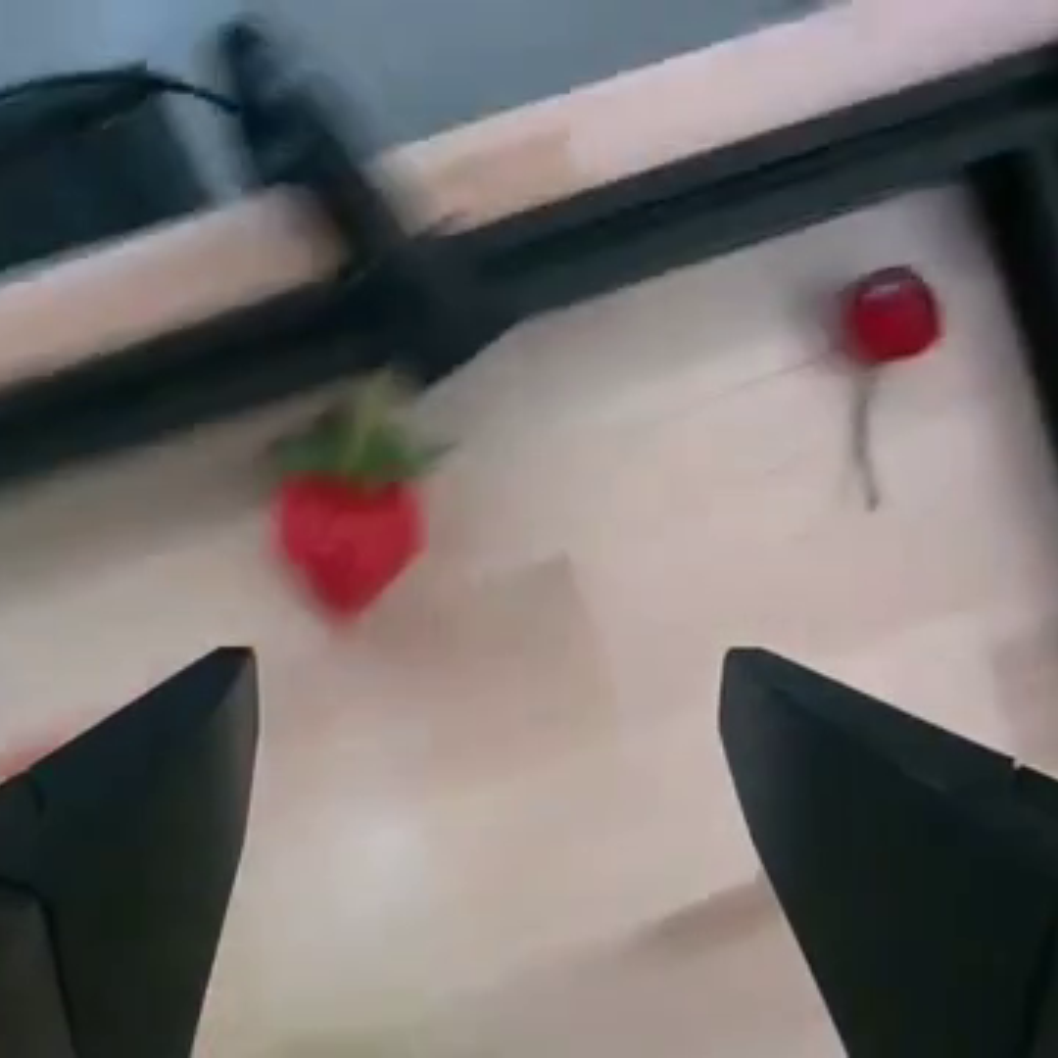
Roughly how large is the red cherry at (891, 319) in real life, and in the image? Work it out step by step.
True span ≈ 2.0 cm
Edge pixels: (880, 272), (902, 360)
Span in pixels = √((902 - 880)² + (360 - 272)²) = 91 px
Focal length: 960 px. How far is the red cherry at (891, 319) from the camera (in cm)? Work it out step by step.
Distance from the camera = focal length × true span / span in pixels = 960 × 2.0 / 91 = 21.1 cm
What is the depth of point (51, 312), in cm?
19.8
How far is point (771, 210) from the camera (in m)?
0.197
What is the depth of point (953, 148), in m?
0.197
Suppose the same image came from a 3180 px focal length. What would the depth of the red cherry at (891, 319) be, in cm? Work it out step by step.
Distance from the camera = focal length × true span / span in pixels = 3180 × 2.0 / 91 = 69.9 cm
